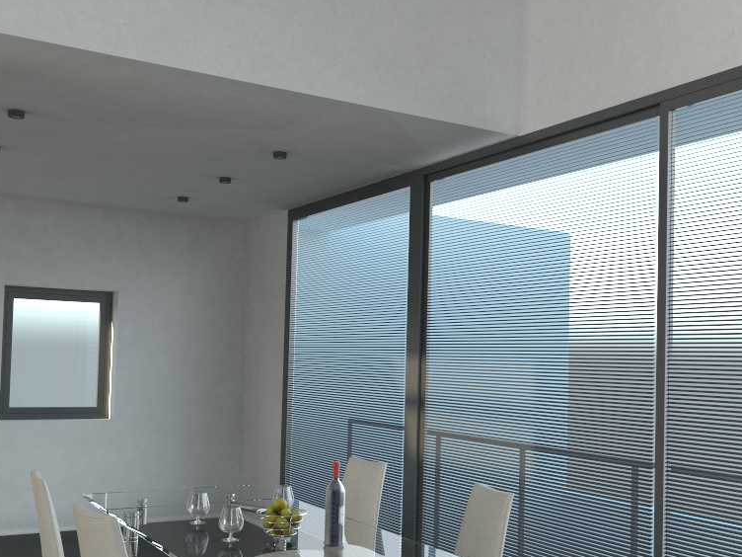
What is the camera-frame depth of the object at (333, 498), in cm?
343.2
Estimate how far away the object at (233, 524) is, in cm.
347.7
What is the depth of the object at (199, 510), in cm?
381.9
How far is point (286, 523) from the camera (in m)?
3.47
